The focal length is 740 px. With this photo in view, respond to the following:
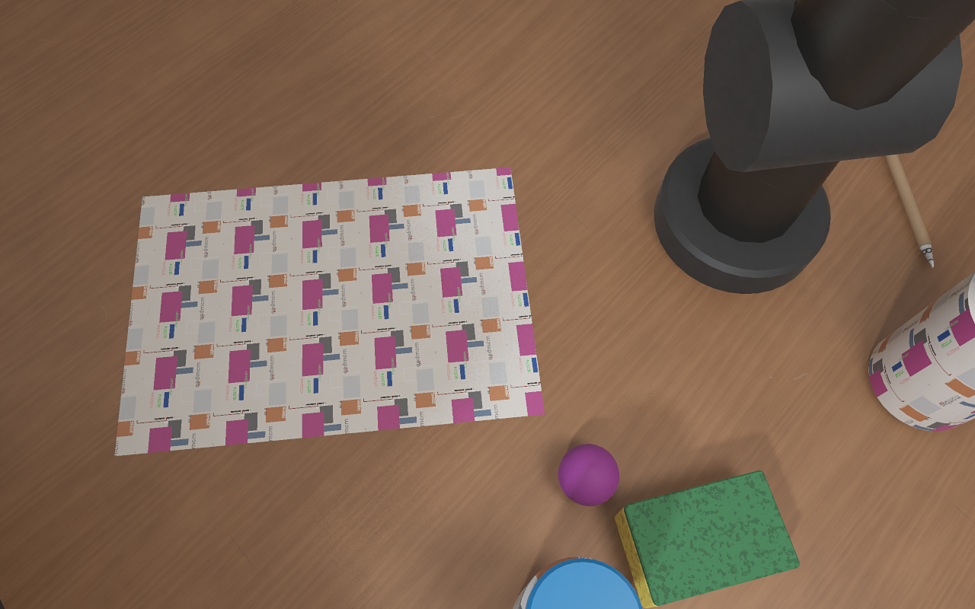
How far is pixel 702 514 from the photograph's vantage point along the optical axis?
0.452m

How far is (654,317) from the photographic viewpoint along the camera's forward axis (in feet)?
1.810

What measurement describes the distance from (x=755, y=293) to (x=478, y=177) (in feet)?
0.768

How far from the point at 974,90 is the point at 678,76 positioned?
0.258 metres

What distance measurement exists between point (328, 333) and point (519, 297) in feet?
0.473

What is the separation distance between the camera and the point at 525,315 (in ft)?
1.808

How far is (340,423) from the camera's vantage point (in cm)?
51.6

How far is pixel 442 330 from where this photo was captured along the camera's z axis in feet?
1.790

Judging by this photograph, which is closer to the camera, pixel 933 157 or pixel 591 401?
pixel 591 401

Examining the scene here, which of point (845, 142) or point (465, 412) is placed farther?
point (465, 412)

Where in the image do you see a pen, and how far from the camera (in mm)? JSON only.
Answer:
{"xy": [910, 206], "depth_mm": 584}

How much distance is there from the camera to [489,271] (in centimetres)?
56.6

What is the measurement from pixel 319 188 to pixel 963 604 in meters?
0.538

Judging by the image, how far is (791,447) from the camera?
512 millimetres

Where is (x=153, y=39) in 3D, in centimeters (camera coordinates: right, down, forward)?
(-29.9, -23.7, 66.0)

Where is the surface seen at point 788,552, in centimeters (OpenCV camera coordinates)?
(18.1, 14.9, 44.4)

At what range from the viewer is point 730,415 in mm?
521
